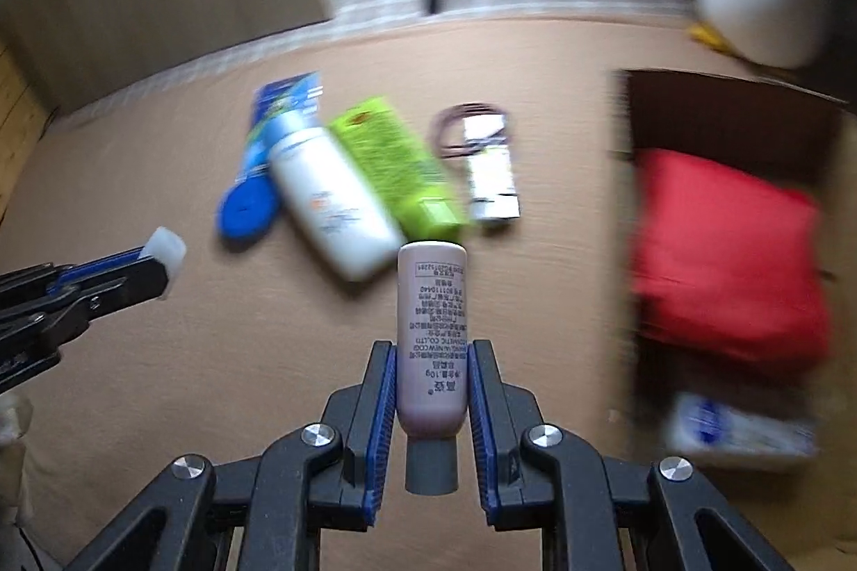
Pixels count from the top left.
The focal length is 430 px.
Before I do anything, I need to know how wide the white bottle at [322, 185] is. Give it in cm. Number only. Answer: 4.8
